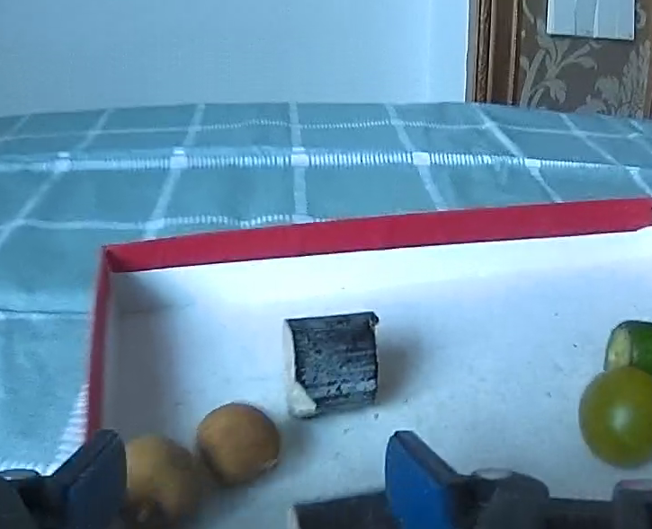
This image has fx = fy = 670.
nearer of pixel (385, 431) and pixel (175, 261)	Pixel (385, 431)
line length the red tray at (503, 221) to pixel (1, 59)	63.9 centimeters
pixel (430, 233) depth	31.5 centimeters
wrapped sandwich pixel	Not in view
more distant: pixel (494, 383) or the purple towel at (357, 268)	Not found
